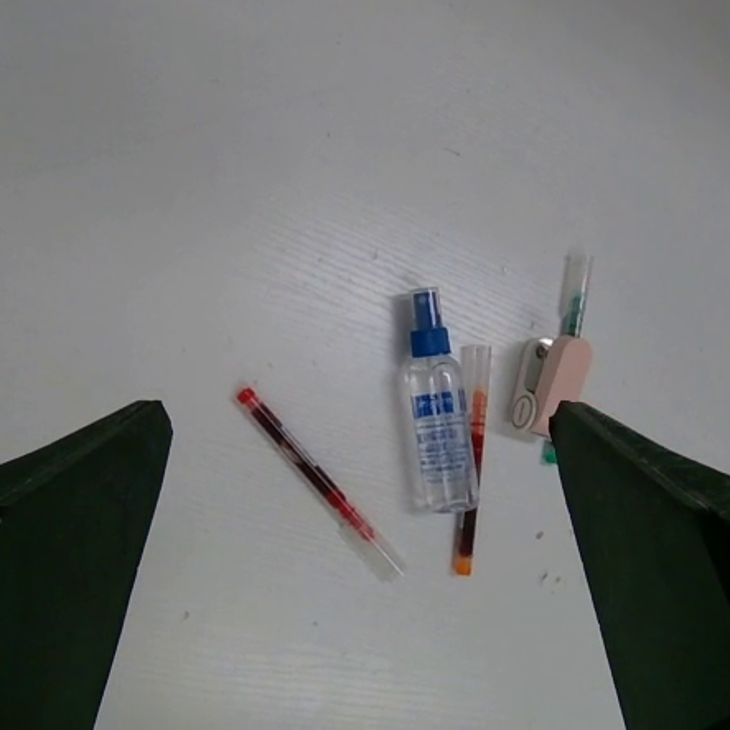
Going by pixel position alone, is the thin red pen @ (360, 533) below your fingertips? Yes.
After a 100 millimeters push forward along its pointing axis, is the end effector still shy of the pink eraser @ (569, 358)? Yes
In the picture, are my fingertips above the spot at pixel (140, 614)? Yes.
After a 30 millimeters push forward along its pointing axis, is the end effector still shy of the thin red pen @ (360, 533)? Yes
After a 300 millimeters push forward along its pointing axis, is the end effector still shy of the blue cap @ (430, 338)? No
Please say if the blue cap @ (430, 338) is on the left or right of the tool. Confirmed: right.
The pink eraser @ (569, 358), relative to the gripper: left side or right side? Going by the photo, right.
